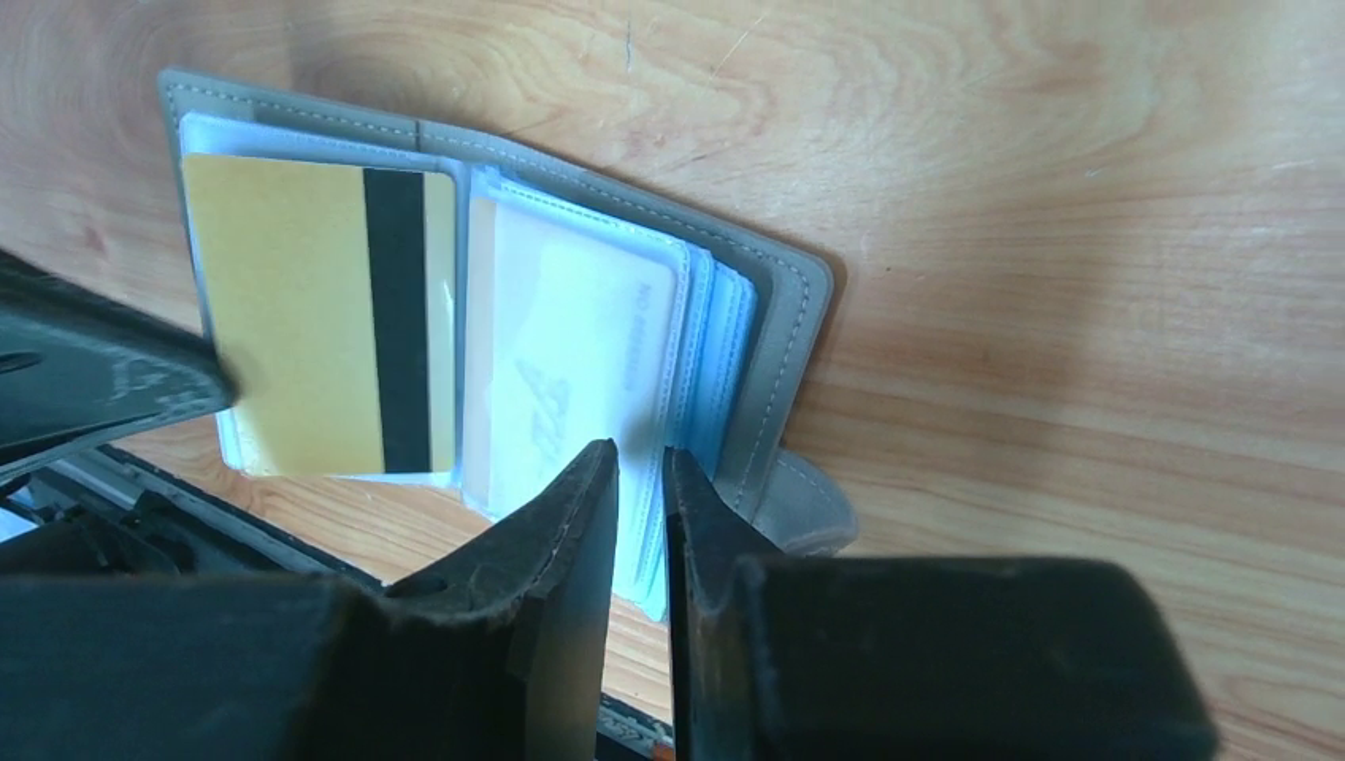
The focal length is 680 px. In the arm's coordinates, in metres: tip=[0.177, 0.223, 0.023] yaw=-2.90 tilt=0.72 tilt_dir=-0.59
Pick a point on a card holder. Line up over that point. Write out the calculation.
Card holder: at (787, 273)
Spot straight below the gripper: (640, 457)
Offset right in the image ≈ 0.029 m
Offset up in the image ≈ 0.041 m
Image right, in the arm's axes = (cos(yaw), sin(yaw)) = (cos(-2.90), sin(-2.90)) = (-0.971, -0.239)
Image up, in the arm's axes = (-sin(yaw), cos(yaw)) = (0.239, -0.971)
Move = offset right × image right + offset up × image up = 0.029 × (-0.971, -0.239) + 0.041 × (0.239, -0.971) = (-0.018, -0.047) m
Goal = tip + move = (0.177, 0.223) + (-0.018, -0.047) = (0.159, 0.176) m
Distance to move = √((-0.018)² + (-0.047)²) = 0.050 m
Lined up to begin with (within 0.02 m)? 0.050 ≥ 0.02, so no
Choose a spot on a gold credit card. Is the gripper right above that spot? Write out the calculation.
Gold credit card: at (319, 237)
Spot straight below the gripper: (640, 457)
Offset right in the image ≈ -0.072 m
Offset up in the image ≈ 0.047 m
Image right, in the arm's axes = (cos(yaw), sin(yaw)) = (cos(-2.90), sin(-2.90)) = (-0.971, -0.239)
Image up, in the arm's axes = (-sin(yaw), cos(yaw)) = (0.239, -0.971)
Move = offset right × image right + offset up × image up = -0.072 × (-0.971, -0.239) + 0.047 × (0.239, -0.971) = (0.081, -0.028) m
Goal = tip + move = (0.177, 0.223) + (0.081, -0.028) = (0.258, 0.195) m
Distance to move = √(0.081² + (-0.028)²) = 0.086 m
Lined up (within 0.02 m)? 0.086 ≥ 0.02, so no
